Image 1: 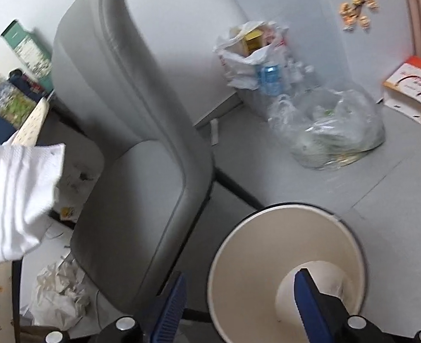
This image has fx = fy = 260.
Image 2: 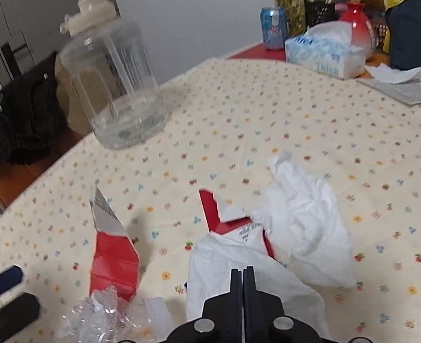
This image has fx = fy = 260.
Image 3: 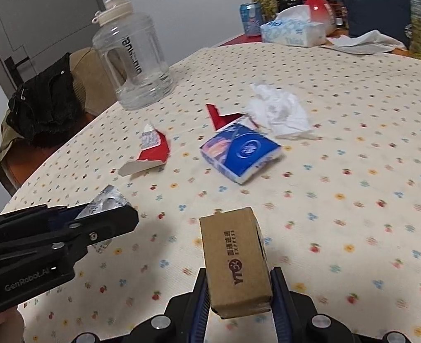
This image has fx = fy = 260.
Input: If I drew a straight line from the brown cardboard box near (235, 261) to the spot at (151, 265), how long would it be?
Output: ~118 millimeters
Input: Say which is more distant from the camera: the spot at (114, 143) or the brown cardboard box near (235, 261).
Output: The spot at (114, 143)
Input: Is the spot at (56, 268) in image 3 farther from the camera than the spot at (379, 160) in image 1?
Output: No
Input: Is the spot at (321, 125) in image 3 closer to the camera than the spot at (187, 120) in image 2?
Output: Yes
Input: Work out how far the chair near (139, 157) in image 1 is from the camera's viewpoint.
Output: ~677 millimeters
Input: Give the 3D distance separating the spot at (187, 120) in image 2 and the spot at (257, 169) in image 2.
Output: ~158 millimeters
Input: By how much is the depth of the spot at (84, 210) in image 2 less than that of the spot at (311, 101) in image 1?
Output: 518 millimeters
